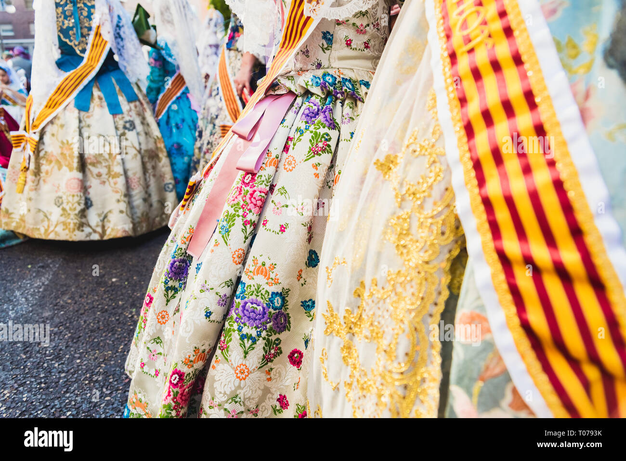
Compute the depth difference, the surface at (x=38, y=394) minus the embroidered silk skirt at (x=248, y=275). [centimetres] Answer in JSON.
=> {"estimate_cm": 38}
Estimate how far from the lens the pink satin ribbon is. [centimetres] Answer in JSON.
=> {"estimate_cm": 104}
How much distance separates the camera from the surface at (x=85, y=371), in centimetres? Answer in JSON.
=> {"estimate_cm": 146}
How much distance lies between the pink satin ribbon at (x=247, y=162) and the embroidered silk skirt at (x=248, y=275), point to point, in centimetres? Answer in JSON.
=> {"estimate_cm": 26}
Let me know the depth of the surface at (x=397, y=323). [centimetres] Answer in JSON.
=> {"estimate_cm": 67}
